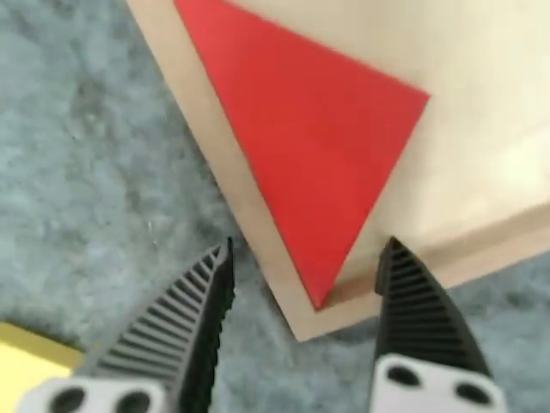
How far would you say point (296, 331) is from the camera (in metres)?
0.13

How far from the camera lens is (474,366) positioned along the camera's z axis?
0.08 meters

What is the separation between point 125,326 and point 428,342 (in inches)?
2.63

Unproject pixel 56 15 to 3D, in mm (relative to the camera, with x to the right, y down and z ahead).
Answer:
(-56, -49, 99)

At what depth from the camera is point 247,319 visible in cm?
13.2

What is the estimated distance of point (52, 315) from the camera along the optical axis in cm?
12.7

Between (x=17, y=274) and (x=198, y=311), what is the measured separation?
2.64 inches

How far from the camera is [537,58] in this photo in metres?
0.11

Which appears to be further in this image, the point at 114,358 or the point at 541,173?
the point at 541,173

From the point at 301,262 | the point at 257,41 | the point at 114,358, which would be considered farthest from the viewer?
the point at 301,262

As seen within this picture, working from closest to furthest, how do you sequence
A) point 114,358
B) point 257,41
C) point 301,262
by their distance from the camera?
point 114,358, point 257,41, point 301,262

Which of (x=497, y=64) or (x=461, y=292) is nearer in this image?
(x=497, y=64)

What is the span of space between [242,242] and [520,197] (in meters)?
0.09

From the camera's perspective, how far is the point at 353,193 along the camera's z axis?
4.54 inches

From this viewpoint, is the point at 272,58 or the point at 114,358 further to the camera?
the point at 272,58

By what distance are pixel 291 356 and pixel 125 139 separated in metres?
0.09

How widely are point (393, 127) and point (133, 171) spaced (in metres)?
0.07

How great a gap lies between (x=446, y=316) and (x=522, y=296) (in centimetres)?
6.6

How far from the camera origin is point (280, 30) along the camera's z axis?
3.98 inches

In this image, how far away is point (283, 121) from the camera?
0.11m

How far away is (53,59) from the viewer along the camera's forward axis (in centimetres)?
10.3

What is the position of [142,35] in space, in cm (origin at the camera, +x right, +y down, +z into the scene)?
(-3.4, -4.5, 10.2)

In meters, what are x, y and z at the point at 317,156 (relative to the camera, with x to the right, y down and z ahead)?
(0.013, -0.014, 0.111)
